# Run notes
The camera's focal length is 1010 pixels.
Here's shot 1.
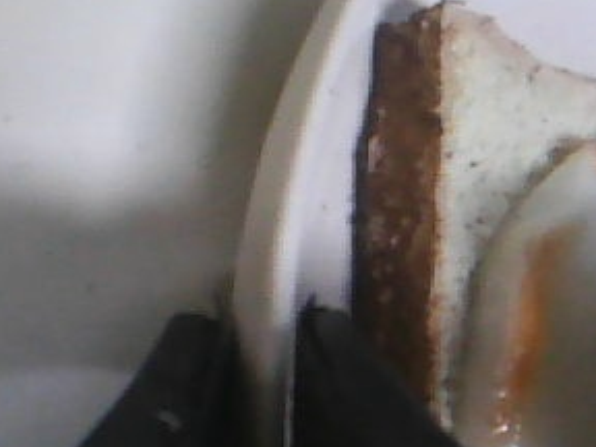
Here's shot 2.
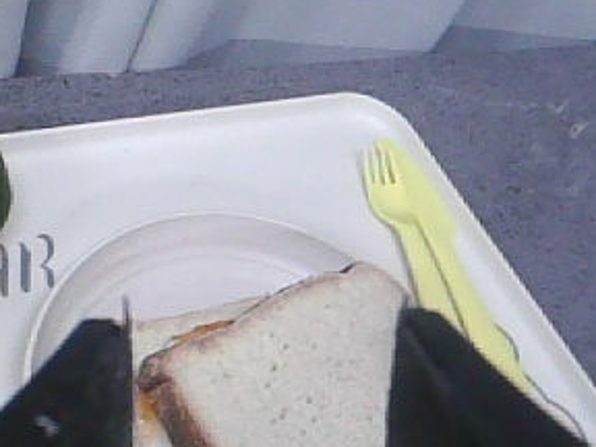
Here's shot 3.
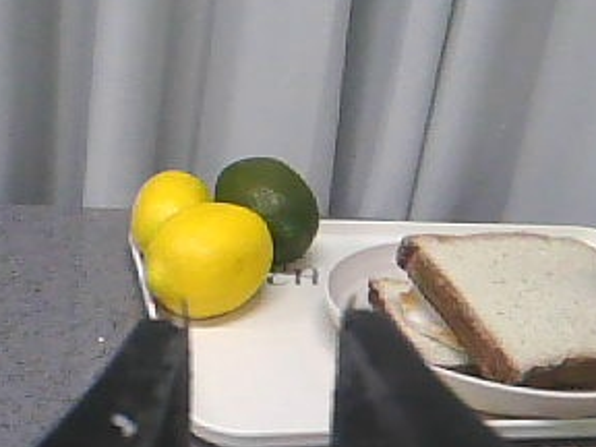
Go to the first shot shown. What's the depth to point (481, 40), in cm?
Estimated at 14.7 cm.
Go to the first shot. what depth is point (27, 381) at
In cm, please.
13.1 cm or so.
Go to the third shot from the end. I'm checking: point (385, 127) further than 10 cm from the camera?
Yes
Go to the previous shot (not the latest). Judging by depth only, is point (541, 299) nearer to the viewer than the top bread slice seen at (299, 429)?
No
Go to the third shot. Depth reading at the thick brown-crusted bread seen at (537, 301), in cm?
I'd say 55.6 cm.
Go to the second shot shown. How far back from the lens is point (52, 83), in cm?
Roughly 54.6 cm from the viewpoint.
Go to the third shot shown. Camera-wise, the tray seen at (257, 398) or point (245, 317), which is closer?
The tray seen at (257, 398), it seems.
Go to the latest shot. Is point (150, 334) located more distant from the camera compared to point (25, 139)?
No
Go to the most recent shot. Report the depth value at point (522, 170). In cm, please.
84.5 cm, roughly.
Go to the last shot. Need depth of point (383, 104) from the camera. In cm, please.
Estimated at 77.8 cm.
